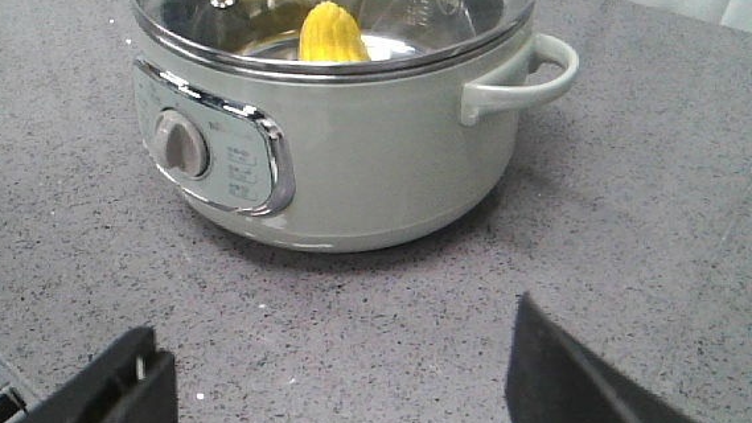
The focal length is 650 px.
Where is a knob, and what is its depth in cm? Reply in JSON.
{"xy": [177, 146], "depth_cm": 35.0}
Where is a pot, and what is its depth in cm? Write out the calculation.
Location: (319, 156)
Endpoints: (134, 79), (575, 73)
Apparent span = √((575 - 134)² + (79 - 73)²) = 441 px
Real span ≈ 23.4 cm
Depth = focal length · real span / apparent span = 650 · 23.4 / 441 = 34.5 cm
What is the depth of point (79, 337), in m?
0.366
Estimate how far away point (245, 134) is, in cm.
32.5
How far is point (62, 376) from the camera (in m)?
0.347
